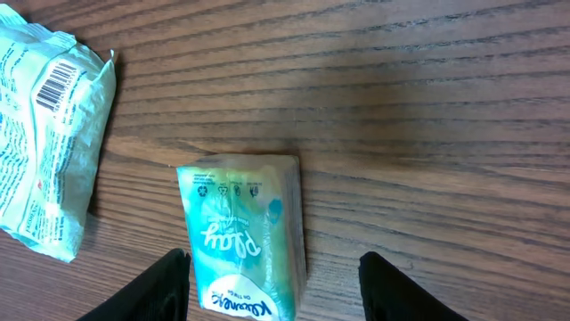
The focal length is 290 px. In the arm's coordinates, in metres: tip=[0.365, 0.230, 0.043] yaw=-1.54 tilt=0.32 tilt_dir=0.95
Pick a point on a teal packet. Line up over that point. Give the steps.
Teal packet: pixel (240, 188)
Where the gripper would land: (304, 215)
Offset right in the image ≈ -0.022 m
Offset up in the image ≈ 0.018 m
Image right, in the arm's axes = (cos(yaw), sin(yaw)) = (cos(-1.54), sin(-1.54)) = (0.031, -1.000)
Image up, in the arm's axes = (-sin(yaw), cos(yaw)) = (1.000, 0.031)
Move = offset right × image right + offset up × image up = -0.022 × (0.031, -1.000) + 0.018 × (1.000, 0.031) = (0.017, 0.023) m
Goal = tip + move = (0.365, 0.230) + (0.017, 0.023) = (0.382, 0.253) m
Length of the move = √(0.017² + 0.023²) = 0.029 m
Lined up to begin with (within 0.02 m)? 0.029 ≥ 0.02, so no
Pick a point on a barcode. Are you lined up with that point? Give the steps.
Barcode: pixel (50, 97)
Where the gripper would land: (304, 215)
Offset right in the image ≈ -0.122 m
Offset up in the image ≈ 0.052 m
Image right, in the arm's axes = (cos(yaw), sin(yaw)) = (cos(-1.54), sin(-1.54)) = (0.031, -1.000)
Image up, in the arm's axes = (-sin(yaw), cos(yaw)) = (1.000, 0.031)
Move = offset right × image right + offset up × image up = -0.122 × (0.031, -1.000) + 0.052 × (1.000, 0.031) = (0.048, 0.124) m
Goal = tip + move = (0.365, 0.230) + (0.048, 0.124) = (0.413, 0.354) m
Length of the move = √(0.048² + 0.124²) = 0.133 m
Lined up (within 0.02 m)? 0.133 ≥ 0.02, so no
